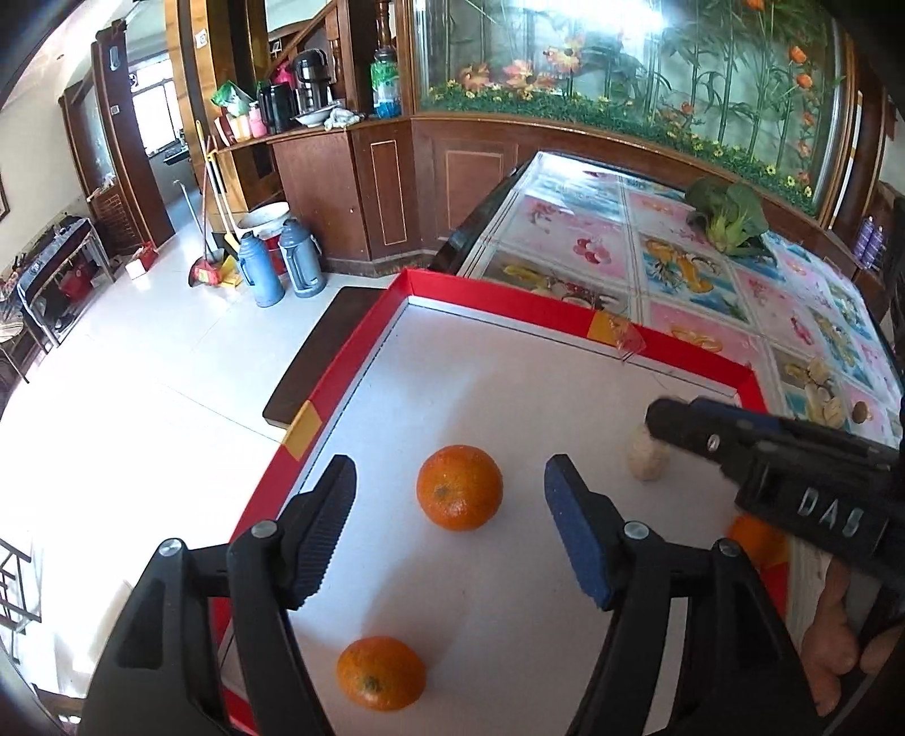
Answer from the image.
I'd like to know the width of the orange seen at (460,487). 3.4 cm
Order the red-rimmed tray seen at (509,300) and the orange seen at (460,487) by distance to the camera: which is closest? The orange
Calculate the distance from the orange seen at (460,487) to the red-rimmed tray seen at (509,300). 12.7 cm
